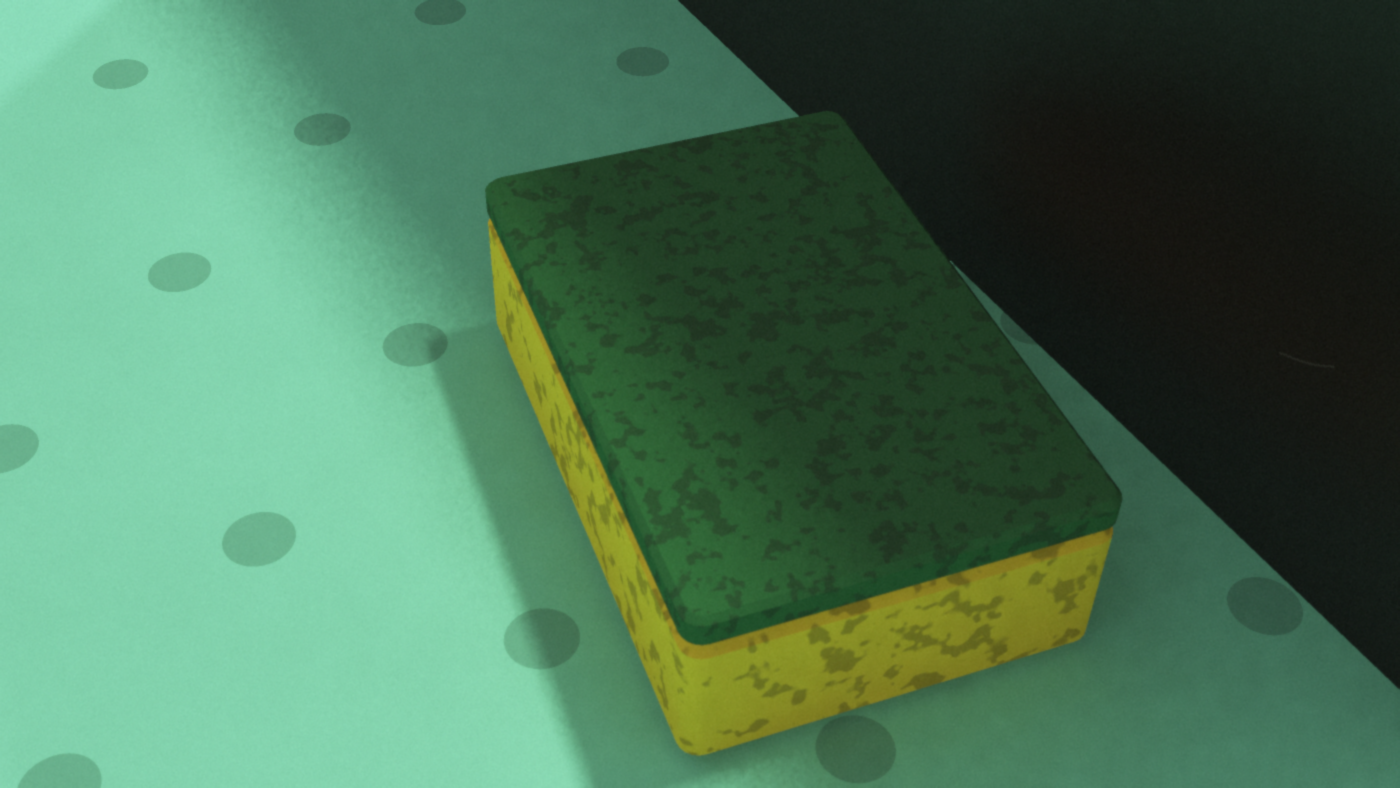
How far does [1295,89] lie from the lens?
0.756 feet

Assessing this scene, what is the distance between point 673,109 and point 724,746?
0.530 ft

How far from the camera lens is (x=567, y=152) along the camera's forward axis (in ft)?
1.136

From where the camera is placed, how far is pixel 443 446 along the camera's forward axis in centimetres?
28.6

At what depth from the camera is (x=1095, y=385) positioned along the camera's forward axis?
295 mm

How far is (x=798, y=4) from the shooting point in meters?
0.341

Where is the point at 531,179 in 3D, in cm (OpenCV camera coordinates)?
(-2.8, -3.6, 28.6)

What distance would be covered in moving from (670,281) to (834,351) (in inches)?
1.17

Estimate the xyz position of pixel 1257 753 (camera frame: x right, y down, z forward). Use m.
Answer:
(0.080, 0.052, 0.244)

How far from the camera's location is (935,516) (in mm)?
233

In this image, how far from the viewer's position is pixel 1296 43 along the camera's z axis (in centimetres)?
22.7

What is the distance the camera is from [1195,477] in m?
0.279

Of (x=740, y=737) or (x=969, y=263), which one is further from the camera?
(x=969, y=263)

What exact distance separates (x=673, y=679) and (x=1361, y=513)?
0.340 ft

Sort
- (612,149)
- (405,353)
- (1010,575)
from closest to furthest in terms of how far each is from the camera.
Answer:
(1010,575), (405,353), (612,149)

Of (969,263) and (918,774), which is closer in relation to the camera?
(918,774)

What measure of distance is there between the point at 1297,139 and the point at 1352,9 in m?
0.022
